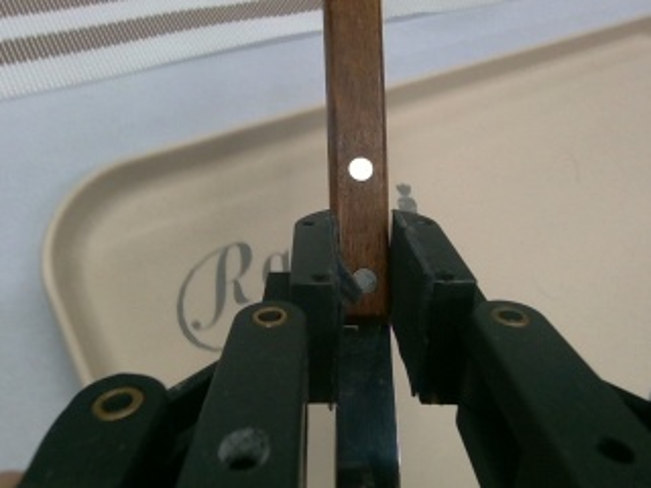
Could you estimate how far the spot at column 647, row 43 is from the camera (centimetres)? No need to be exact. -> 28
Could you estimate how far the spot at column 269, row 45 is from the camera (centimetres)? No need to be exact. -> 20
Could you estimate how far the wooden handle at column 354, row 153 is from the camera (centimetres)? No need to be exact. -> 10
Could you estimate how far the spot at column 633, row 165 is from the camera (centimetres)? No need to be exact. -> 23
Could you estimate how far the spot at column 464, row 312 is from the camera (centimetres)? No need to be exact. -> 8
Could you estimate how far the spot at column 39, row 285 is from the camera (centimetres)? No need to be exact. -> 13
